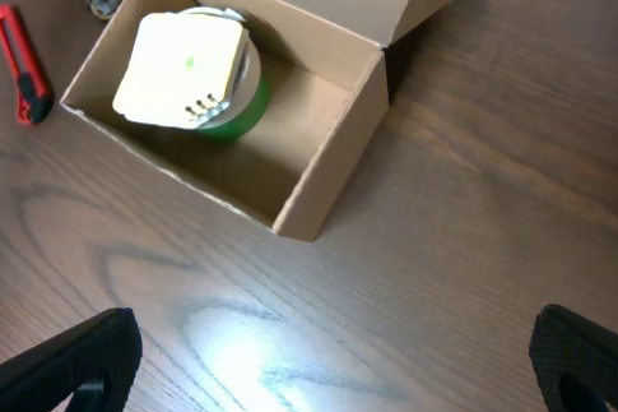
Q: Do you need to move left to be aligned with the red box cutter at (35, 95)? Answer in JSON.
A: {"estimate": true}
